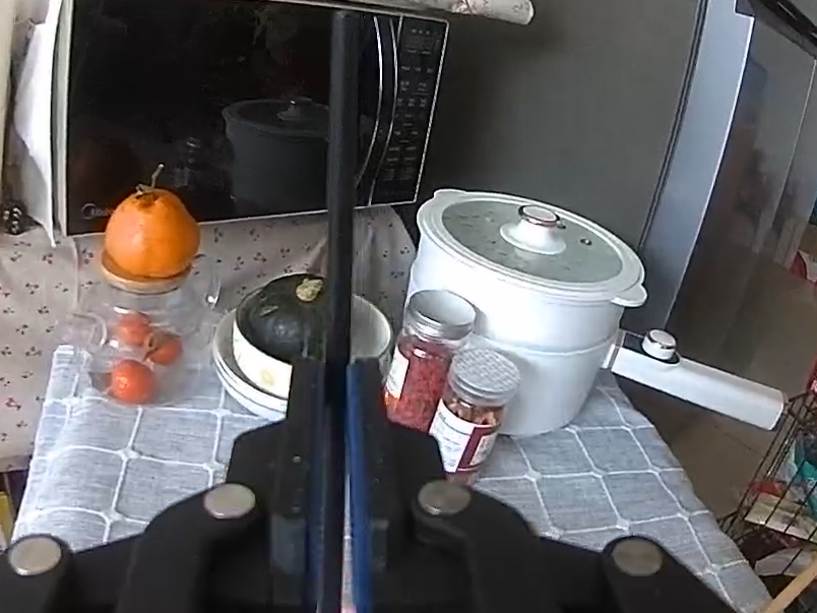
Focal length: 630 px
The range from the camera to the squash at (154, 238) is 484 mm.
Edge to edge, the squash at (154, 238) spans 79 mm.
